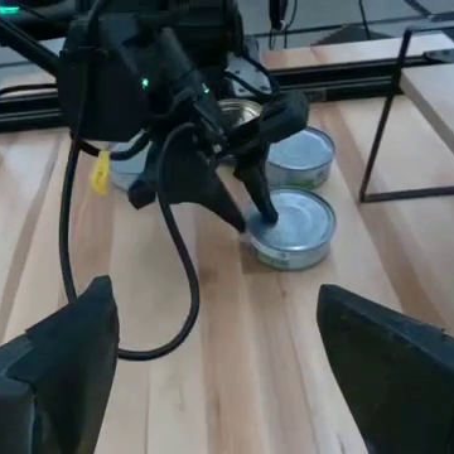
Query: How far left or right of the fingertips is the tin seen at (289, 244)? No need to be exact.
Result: Right: 9 cm.
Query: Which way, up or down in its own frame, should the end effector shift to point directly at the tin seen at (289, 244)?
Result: Down.
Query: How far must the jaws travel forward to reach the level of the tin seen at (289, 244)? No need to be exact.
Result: 25 cm.
